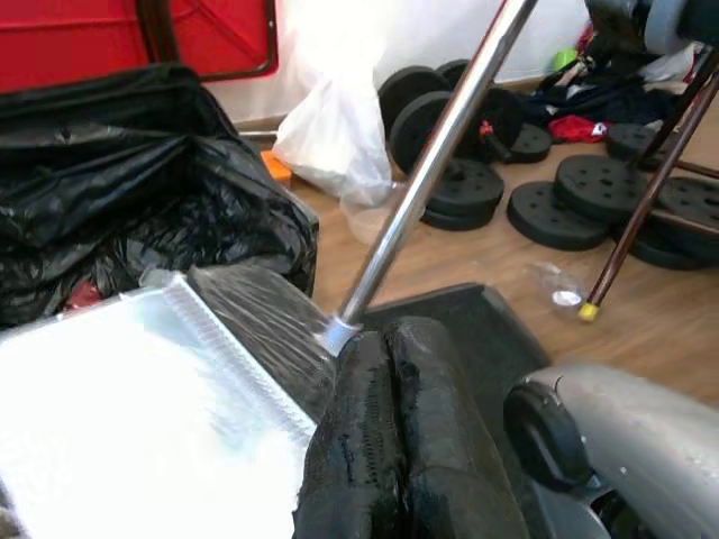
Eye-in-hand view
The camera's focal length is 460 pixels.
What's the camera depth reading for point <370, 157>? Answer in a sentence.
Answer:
It's about 95.8 cm away.
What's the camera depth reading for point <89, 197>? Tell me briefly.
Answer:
Maybe 60.9 cm.
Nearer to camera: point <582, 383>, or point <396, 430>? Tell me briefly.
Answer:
Should be point <396, 430>.
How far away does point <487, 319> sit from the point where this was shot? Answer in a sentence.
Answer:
Point <487, 319> sits about 78.5 cm away.
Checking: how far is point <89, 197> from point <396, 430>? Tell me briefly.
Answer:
Estimated: 67.4 cm.
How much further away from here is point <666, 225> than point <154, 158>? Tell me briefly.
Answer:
28.1 cm.
